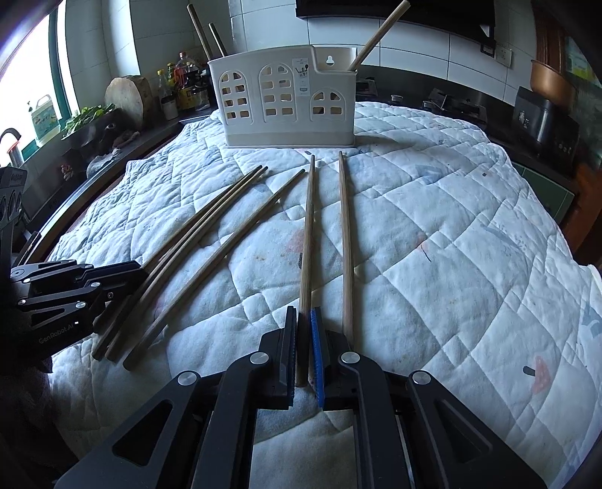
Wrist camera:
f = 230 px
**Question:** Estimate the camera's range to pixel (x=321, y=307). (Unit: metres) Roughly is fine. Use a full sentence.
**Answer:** By my estimate, pixel (x=321, y=307) is 0.13 m from the camera.

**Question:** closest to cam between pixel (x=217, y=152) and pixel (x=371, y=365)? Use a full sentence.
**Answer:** Measured from the camera, the closer of pixel (x=217, y=152) and pixel (x=371, y=365) is pixel (x=371, y=365).

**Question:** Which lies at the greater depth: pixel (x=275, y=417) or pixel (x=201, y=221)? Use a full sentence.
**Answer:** In this photo, of pixel (x=275, y=417) and pixel (x=201, y=221), the more distant one is pixel (x=201, y=221).

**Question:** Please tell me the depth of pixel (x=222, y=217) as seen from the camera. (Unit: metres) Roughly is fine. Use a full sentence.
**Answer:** The camera is separated from pixel (x=222, y=217) by 0.20 m.

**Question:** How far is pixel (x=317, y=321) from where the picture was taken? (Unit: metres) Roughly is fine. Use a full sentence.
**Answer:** The scene depth at pixel (x=317, y=321) is 0.11 m.

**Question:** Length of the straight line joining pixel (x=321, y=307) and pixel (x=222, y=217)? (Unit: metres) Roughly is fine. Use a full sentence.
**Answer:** The vector from pixel (x=321, y=307) to pixel (x=222, y=217) has a length of 0.12 m.

